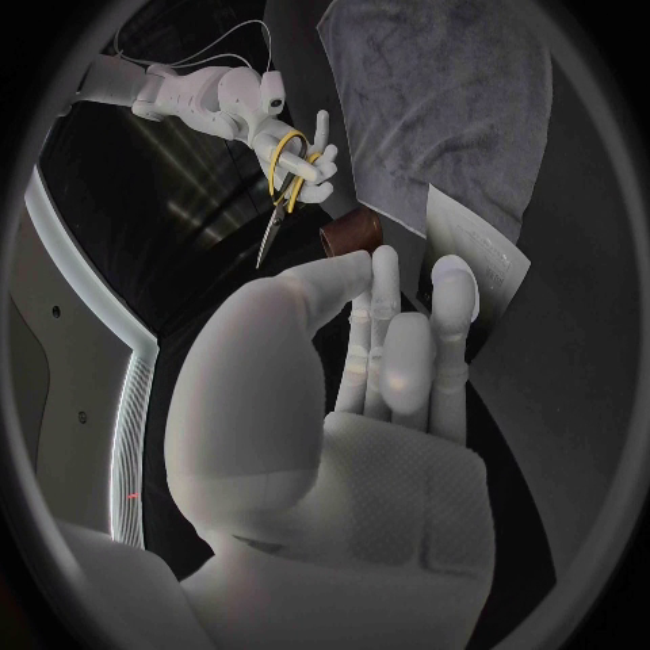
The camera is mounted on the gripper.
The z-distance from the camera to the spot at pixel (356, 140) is 25.1 cm.
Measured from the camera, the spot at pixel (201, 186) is 80.6 cm away.
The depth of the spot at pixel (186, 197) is 79.9 cm.
